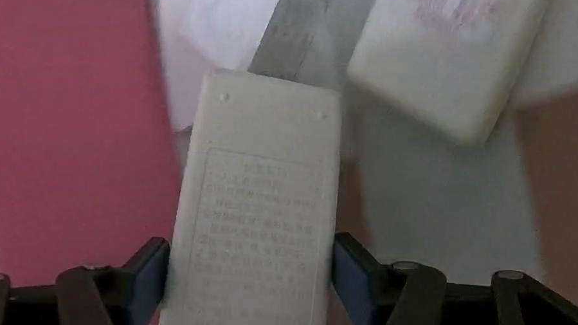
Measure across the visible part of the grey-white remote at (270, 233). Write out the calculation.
Physical size ≈ 4.2 cm
Endpoints: (175, 221), (332, 242)
Apparent size = √((332 - 175)² + (242 - 221)²) = 158 px
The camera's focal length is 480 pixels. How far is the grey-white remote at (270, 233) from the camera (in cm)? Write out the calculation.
Distance from the camera = focal length × physical size / apparent size = 480 × 4.2 / 158 = 12.8 cm
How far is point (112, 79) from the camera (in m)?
0.257
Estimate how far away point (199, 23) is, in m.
0.204
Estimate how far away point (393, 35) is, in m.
0.147
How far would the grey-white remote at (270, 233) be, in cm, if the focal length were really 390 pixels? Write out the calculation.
Distance from the camera = focal length × physical size / apparent size = 390 × 4.2 / 158 = 10.4 cm
